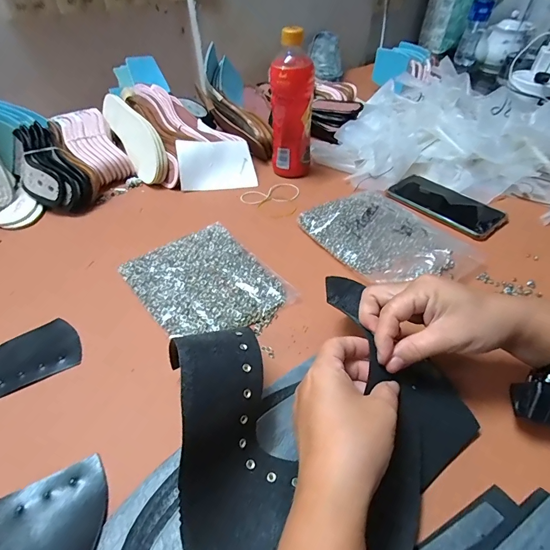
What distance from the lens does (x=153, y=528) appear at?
24.1cm

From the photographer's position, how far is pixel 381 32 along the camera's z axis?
3.447 ft

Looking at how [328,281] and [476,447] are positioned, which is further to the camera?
[328,281]

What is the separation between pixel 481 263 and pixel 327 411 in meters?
0.32

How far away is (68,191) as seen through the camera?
1.704 ft

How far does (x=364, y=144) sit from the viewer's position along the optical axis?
0.61m

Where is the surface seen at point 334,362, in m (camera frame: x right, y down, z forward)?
(0.041, 0.061, 0.248)

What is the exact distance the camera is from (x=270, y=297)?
0.40 metres

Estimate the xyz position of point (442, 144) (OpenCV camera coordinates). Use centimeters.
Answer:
(27.3, -21.2, 57.6)

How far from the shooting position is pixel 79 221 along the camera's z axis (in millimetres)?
546

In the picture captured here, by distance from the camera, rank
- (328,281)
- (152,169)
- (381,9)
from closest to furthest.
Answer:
1. (328,281)
2. (152,169)
3. (381,9)

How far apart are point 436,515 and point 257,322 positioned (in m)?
0.22

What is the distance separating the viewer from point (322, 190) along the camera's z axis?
58.1 cm

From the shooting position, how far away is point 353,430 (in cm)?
20.9

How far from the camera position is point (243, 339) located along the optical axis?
0.895 feet

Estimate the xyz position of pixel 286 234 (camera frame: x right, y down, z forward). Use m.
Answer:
(0.016, -0.058, 0.504)

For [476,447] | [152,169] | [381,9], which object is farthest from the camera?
[381,9]

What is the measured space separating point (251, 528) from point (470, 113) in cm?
65.4

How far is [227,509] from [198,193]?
0.46 metres

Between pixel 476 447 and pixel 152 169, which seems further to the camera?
pixel 152 169

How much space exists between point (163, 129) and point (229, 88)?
0.17 meters

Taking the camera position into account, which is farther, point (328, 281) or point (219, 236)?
point (219, 236)

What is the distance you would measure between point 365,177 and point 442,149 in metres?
0.13
